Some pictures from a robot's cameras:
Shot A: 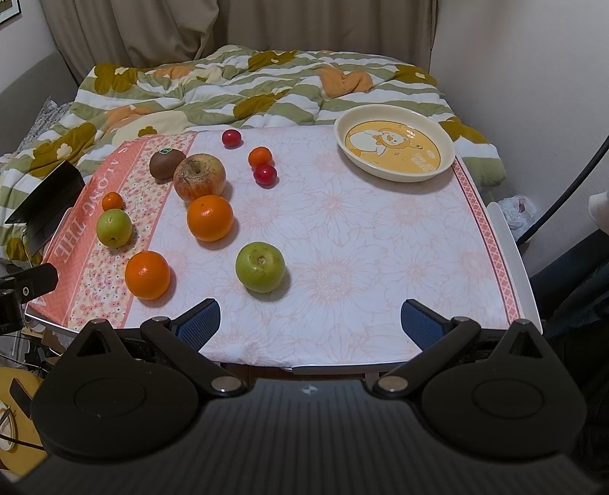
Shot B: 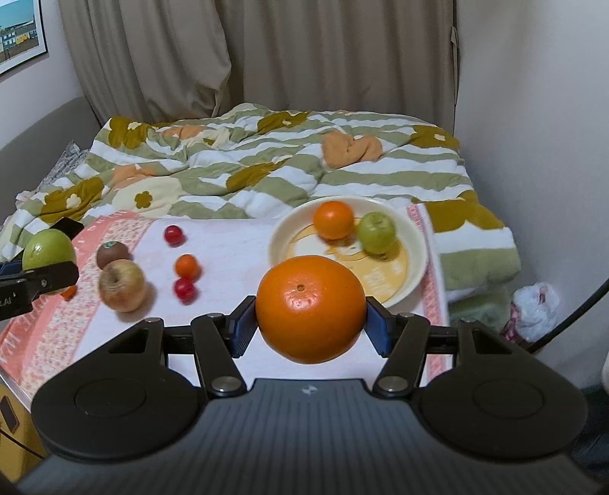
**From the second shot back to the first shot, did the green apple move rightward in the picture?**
no

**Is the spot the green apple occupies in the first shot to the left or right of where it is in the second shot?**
left

